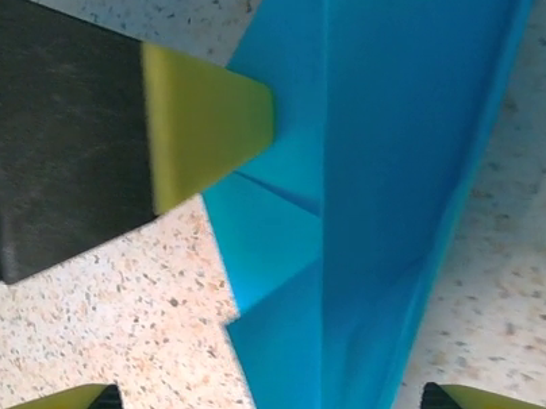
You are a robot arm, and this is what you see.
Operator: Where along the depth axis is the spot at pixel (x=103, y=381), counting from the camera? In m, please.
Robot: 0.224 metres
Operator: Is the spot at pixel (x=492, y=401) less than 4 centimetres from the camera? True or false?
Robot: false
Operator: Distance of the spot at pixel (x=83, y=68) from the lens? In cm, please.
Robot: 10.0 centimetres
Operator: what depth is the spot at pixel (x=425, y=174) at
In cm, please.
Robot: 13.1 centimetres
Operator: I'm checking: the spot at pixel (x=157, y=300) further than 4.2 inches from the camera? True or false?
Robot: true
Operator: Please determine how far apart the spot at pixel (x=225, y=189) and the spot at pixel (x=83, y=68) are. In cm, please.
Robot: 7.9 centimetres
